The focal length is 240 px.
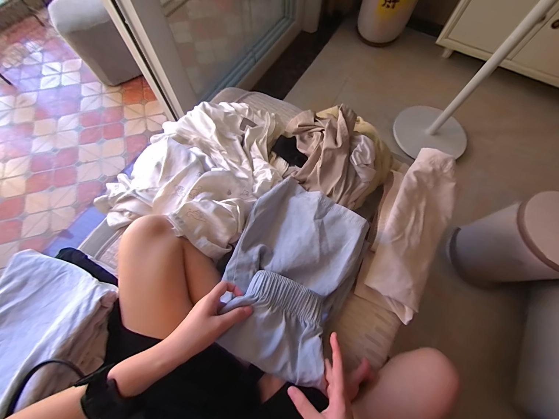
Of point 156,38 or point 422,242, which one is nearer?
point 422,242

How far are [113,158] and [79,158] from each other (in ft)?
0.447

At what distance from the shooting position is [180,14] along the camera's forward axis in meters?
1.321

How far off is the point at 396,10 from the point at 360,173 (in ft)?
4.227

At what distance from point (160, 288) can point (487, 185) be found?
1.325 meters

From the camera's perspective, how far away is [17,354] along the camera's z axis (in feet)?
1.173

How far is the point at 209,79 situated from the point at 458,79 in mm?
1359

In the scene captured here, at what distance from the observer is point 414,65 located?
137.2 cm

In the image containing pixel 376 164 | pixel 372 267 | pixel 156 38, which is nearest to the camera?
pixel 372 267

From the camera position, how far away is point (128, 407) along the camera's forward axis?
281 mm

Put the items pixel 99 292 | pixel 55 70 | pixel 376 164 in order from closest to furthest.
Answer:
pixel 99 292 → pixel 376 164 → pixel 55 70

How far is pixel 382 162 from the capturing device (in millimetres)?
536

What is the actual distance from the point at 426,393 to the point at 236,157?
57.9cm

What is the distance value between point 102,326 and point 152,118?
3.378 feet

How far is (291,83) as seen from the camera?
1.235 m

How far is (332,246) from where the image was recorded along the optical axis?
1.480 feet

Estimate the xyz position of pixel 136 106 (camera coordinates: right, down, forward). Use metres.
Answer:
(-0.707, -0.514, 1.179)

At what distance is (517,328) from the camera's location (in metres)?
0.782

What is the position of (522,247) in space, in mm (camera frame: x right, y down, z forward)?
(702, 110, 685)

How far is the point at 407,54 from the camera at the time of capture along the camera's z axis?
4.574 feet

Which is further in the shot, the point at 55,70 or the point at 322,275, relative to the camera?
the point at 55,70

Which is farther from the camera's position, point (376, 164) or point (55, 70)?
point (55, 70)

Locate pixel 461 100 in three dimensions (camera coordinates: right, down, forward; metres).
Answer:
(0.719, -0.429, 0.937)
